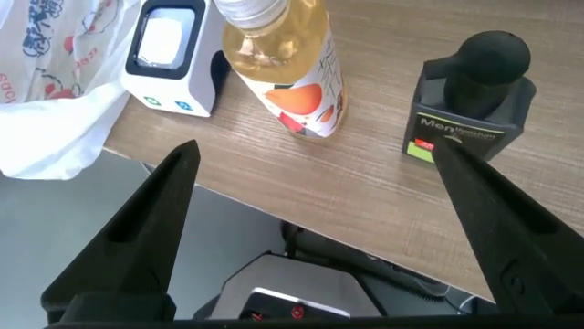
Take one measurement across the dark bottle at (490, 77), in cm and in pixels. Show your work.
True size ~ 3.2 cm
Opposite edges: (456, 55), (511, 91)
Apparent size = sqrt((511 - 456)**2 + (91 - 55)**2) = 66 px
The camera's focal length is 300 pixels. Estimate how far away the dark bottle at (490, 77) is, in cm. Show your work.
Distance from the camera = focal length * true size / apparent size = 300 * 3.2 / 66 = 14.5 cm
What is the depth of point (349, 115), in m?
0.302
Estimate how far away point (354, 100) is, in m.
0.305
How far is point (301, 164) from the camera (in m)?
0.301
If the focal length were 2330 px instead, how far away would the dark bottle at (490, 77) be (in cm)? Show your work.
Distance from the camera = focal length * true size / apparent size = 2330 * 3.2 / 66 = 113.0 cm
